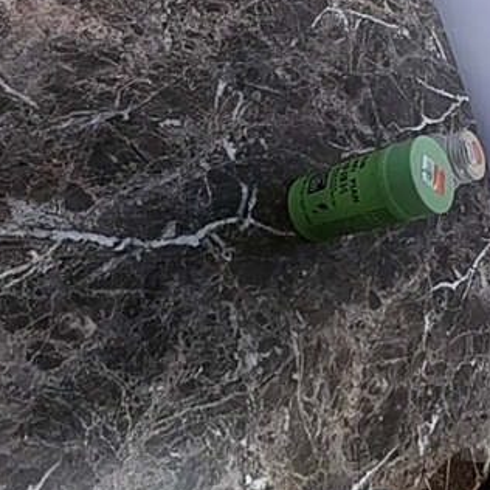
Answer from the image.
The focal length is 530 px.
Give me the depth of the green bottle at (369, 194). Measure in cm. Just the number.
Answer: 31.9
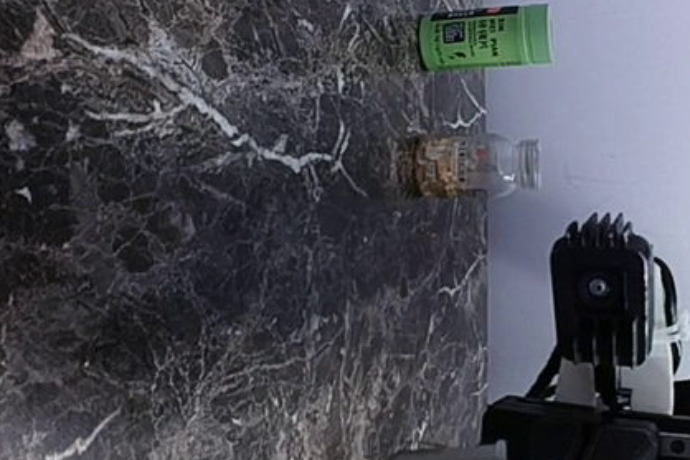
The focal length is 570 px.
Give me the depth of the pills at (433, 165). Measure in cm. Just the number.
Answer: 43.5
